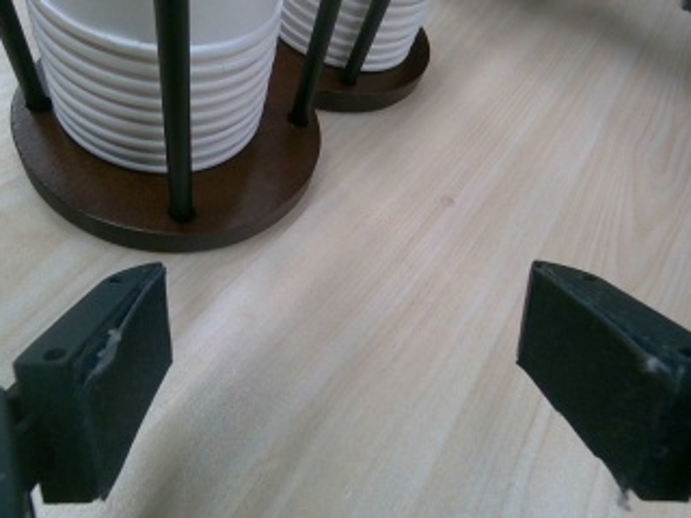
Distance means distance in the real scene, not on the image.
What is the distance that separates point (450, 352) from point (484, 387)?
0.050 ft

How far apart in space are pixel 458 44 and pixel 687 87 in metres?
0.176

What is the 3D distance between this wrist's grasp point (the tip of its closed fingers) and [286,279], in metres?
0.046

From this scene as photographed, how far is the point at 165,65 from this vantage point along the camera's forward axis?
0.095m

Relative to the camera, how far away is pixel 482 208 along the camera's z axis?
8.13 inches

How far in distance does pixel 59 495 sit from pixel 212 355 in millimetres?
72

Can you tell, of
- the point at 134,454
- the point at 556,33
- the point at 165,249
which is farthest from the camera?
the point at 556,33

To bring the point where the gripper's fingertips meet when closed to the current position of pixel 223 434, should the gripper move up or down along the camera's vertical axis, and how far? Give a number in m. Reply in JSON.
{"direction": "down", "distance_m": 0.040}

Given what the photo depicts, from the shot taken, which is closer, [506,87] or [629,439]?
[629,439]

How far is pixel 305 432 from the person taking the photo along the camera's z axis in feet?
0.432

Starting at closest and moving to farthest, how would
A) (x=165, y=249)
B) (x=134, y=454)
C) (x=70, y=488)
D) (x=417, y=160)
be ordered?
(x=70, y=488) → (x=134, y=454) → (x=165, y=249) → (x=417, y=160)

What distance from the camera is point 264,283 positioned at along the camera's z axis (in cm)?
15.2

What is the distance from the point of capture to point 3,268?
0.127m

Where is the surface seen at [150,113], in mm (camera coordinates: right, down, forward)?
(-56, -42, 129)

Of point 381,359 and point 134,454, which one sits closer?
point 134,454

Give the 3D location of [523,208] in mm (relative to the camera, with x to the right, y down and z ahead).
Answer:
(78, -22, 215)

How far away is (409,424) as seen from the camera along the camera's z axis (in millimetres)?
144

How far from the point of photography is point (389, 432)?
0.460 ft

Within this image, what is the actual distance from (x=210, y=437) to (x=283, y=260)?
0.062 m

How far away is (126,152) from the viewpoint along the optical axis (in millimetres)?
141

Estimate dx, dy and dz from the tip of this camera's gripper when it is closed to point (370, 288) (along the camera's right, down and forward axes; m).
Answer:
(0.010, 0.003, 0.051)

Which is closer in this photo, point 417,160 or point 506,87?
point 417,160

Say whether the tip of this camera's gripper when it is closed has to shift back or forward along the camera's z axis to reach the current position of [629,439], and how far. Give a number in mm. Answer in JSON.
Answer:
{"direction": "back", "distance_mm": 41}

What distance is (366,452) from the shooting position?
0.135 meters

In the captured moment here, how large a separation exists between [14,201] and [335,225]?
0.108 metres

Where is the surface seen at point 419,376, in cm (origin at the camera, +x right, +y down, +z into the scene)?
(2.3, 3.8, 15.3)
